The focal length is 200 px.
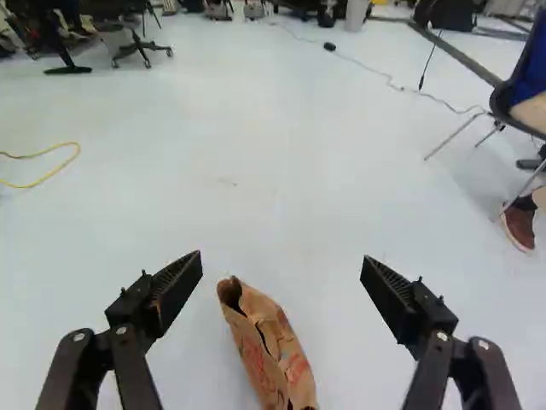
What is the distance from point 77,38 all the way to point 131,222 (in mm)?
3859

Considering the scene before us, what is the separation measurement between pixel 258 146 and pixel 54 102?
201.3 cm

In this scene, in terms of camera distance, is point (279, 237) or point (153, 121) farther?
point (153, 121)

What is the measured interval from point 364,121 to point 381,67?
4.302 feet

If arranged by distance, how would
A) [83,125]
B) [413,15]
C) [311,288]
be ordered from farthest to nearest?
[413,15] → [83,125] → [311,288]

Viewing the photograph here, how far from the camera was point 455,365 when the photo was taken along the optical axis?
10.1cm

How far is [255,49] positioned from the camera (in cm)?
261.3

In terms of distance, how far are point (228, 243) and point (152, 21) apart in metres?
4.63

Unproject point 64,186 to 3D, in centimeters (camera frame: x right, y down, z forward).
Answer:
(-128.5, -15.9, 116.8)

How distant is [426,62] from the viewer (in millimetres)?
2526

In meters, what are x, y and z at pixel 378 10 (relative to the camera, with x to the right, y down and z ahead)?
(2.163, -4.512, 4.384)

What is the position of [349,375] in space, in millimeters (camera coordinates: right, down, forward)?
(239, 569, 704)

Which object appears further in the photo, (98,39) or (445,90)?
(98,39)

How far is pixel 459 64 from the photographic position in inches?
100.72

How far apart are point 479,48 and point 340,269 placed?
4.63 metres

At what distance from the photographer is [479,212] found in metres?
1.14

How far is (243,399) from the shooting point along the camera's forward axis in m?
0.67

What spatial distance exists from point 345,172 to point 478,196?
0.81 meters

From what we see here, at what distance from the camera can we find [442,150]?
1469 mm

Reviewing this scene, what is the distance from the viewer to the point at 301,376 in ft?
1.51

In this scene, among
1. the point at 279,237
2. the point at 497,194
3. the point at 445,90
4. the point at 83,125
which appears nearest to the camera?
the point at 279,237

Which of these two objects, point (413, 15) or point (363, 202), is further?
point (413, 15)

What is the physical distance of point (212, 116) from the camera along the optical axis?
163.8 cm
